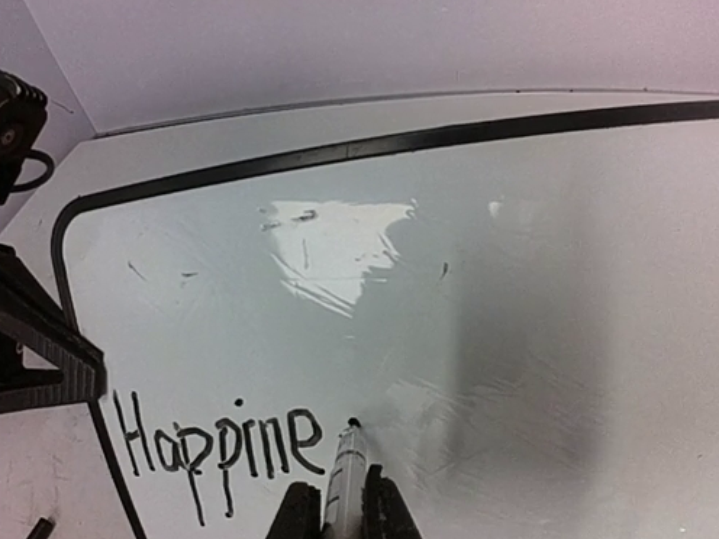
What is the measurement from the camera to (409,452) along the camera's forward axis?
0.512ft

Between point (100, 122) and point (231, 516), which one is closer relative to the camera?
point (231, 516)

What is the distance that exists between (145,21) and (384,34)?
336 mm

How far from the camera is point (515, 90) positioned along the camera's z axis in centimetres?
54.4

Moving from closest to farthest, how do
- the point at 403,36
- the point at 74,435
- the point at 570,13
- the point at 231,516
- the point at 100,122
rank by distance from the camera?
the point at 231,516
the point at 74,435
the point at 570,13
the point at 403,36
the point at 100,122

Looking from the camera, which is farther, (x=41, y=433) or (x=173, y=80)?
(x=173, y=80)

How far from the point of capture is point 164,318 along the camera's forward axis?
0.159 meters

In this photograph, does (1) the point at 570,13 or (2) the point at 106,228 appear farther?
(1) the point at 570,13

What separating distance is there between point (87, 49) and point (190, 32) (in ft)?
0.685

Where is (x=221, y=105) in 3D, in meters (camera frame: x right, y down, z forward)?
(-0.200, -0.238, 0.679)

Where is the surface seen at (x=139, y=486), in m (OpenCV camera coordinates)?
(-0.088, 0.089, 0.177)

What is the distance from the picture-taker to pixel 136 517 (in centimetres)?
18.2

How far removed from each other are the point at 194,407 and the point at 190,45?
0.591m

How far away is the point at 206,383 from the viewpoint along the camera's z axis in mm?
162

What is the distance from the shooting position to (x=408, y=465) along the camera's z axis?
157 millimetres

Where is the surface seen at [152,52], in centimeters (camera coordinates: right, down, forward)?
(-29.5, -31.0, 62.9)

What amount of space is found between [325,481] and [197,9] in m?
0.602

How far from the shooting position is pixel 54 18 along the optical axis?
608 millimetres

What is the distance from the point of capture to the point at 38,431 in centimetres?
33.4

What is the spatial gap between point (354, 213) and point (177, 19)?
23.19 inches

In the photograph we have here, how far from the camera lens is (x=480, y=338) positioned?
0.145 m

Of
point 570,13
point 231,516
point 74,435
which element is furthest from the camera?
point 570,13

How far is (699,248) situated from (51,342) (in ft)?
0.732
